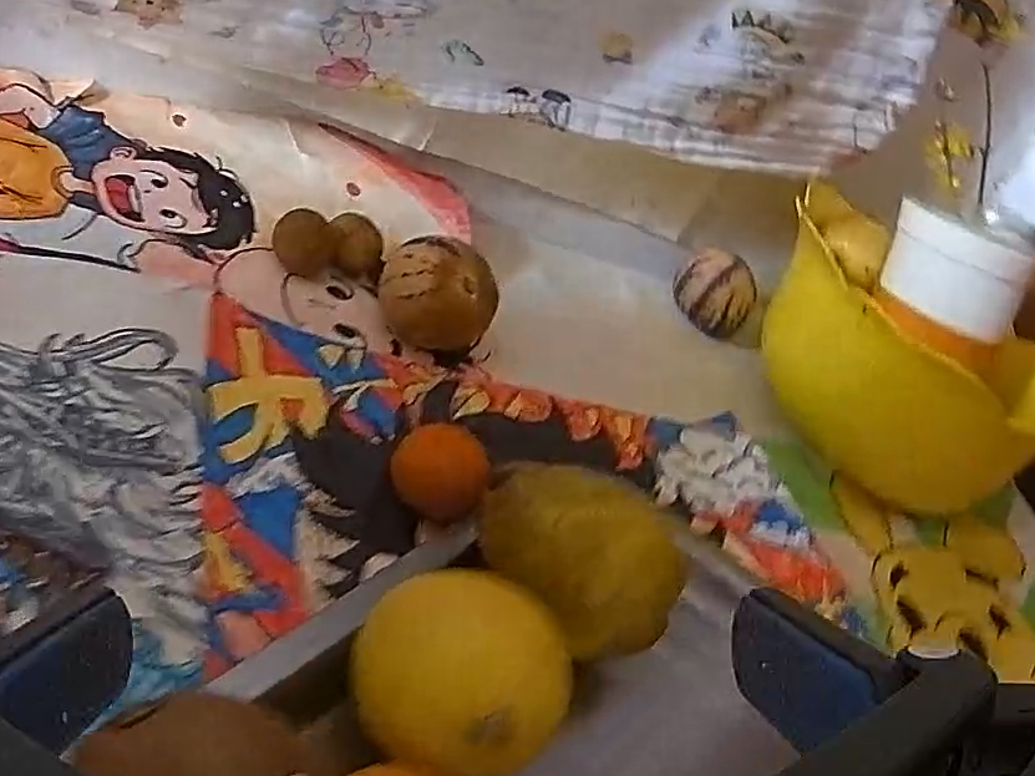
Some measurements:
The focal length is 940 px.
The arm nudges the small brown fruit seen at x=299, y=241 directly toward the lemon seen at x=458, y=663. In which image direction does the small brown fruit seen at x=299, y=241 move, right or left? right
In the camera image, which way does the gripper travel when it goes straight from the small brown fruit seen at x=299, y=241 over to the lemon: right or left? right
